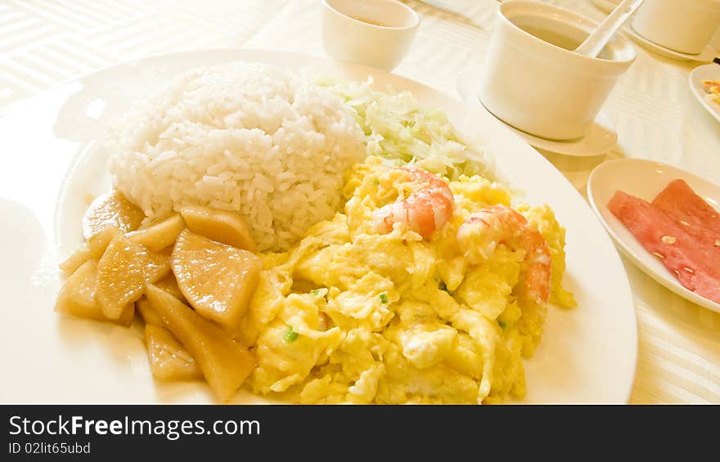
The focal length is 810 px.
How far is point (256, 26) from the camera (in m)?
0.59
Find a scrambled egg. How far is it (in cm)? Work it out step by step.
Location: (396, 307)
Edge pixels: (241, 329), (560, 280)
Apparent size = √((560 - 241)² + (329 - 280)²) = 323 px
True size ≈ 13.2 cm
Depth = focal length × true size / apparent size = 810 × 13.2 / 323 = 33.1 cm
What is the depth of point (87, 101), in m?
0.40
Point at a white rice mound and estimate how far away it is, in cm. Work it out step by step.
Location: (239, 149)
Edge pixels: (106, 141), (364, 154)
Apparent size = √((364 - 106)² + (154 - 141)²) = 258 px
True size ≈ 11.7 cm
Depth = focal length × true size / apparent size = 810 × 11.7 / 258 = 36.7 cm
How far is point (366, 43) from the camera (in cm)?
48.9
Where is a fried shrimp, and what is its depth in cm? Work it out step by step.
Location: (511, 237)
Edge pixels: (470, 215), (550, 277)
Apparent size = √((550 - 470)² + (277 - 215)²) = 101 px
True size ≈ 4.3 cm
Depth = focal length × true size / apparent size = 810 × 4.3 / 101 = 34.5 cm
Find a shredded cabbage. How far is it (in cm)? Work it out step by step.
Location: (410, 132)
Edge pixels: (318, 81), (493, 177)
Apparent size = √((493 - 318)² + (177 - 81)²) = 200 px
True size ≈ 11.1 cm
Depth = focal length × true size / apparent size = 810 × 11.1 / 200 = 45.0 cm
